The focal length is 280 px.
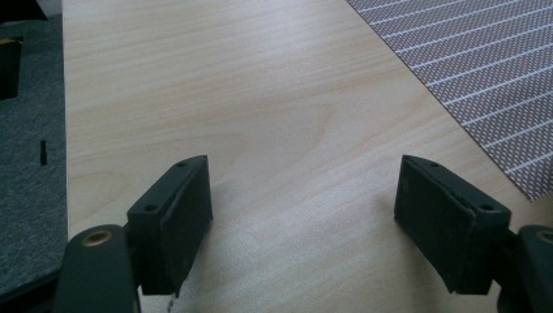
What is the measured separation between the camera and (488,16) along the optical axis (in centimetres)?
16.6

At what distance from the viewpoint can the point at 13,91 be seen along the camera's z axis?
1.053m

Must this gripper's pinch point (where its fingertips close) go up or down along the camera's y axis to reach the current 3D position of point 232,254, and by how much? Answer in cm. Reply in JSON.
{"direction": "down", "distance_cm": 2.6}

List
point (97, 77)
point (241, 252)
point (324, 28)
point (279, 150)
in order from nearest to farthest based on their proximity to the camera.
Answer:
1. point (241, 252)
2. point (279, 150)
3. point (97, 77)
4. point (324, 28)

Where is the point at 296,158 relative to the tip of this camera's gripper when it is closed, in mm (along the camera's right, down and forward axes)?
(-1, -7, 3)

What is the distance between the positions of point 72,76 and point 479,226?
175 mm

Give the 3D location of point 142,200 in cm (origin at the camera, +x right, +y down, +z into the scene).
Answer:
(-3.1, 1.0, 6.5)

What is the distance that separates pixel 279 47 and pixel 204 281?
0.386 ft

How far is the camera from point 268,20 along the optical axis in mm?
162

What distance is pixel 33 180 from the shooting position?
34.13 inches

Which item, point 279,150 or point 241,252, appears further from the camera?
point 279,150

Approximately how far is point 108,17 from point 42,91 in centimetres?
119.4

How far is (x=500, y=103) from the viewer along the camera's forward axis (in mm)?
132

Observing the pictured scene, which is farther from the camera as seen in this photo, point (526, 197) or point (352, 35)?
point (352, 35)

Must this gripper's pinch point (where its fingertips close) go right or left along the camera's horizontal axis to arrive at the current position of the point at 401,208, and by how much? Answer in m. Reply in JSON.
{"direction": "right", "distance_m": 0.034}

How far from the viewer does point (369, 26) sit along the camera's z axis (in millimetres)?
160

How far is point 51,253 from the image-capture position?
0.766m

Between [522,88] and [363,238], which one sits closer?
[363,238]

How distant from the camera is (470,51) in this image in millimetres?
150

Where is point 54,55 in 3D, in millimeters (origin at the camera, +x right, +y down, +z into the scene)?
(-915, -416, 1152)

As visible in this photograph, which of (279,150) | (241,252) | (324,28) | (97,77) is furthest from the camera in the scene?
(324,28)

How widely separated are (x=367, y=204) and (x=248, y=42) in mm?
104

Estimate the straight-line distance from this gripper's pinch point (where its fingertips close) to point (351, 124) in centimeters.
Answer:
3.4

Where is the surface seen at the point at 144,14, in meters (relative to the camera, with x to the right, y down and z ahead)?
(-0.078, -0.083, 0.164)

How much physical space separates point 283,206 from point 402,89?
3.27 inches

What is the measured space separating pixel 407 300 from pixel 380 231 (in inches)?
0.90

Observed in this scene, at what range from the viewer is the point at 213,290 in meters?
0.092
